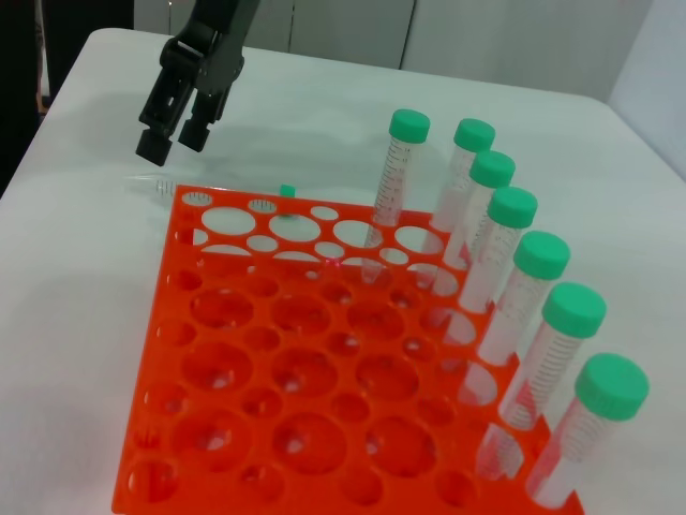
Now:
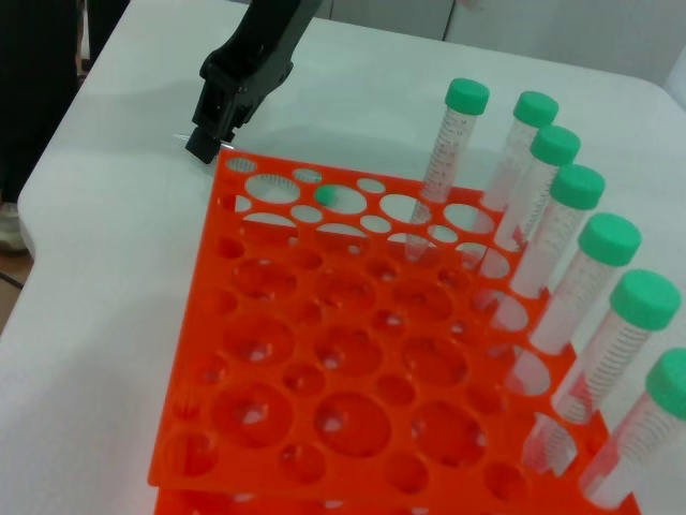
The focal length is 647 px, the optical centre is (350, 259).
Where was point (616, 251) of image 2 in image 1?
[548, 266]
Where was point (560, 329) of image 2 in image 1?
[504, 341]
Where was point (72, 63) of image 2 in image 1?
[33, 101]
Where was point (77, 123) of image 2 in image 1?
[35, 164]
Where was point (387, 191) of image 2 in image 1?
[340, 217]
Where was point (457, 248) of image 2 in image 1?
[409, 269]
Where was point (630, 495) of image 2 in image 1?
[573, 492]
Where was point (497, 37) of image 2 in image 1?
[450, 60]
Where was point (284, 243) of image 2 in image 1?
[242, 271]
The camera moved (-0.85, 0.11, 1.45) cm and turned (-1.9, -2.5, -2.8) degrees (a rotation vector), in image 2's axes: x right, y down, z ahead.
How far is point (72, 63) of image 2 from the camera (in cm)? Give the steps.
Match in image 1: (33, 101)
Lens distortion: small
With the camera's turn undone = (33, 101) rotated by (1.9, 2.5, 2.8) degrees = (73, 67)
Shift in y = 67 - 63 = 4 px, too small to triangulate
Estimated depth ≈ 123.3 cm
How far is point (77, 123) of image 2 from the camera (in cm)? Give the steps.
Match in image 1: (35, 164)
Lens distortion: small
With the camera's turn undone = (35, 164) rotated by (1.9, 2.5, 2.8) degrees = (73, 130)
Shift in y = 130 - 123 = 7 px, too small to triangulate
Estimated depth ≈ 45.8 cm
